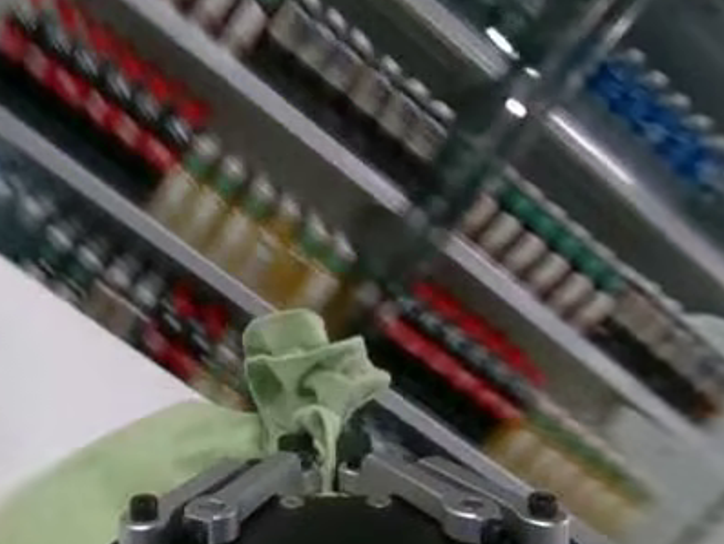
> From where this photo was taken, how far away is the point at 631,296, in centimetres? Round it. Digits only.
145
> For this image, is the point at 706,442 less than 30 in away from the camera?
no
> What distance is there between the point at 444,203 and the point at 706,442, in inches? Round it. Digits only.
38
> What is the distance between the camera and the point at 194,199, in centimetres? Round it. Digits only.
121
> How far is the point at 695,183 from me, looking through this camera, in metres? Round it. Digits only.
1.48
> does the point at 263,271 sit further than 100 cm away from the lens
yes
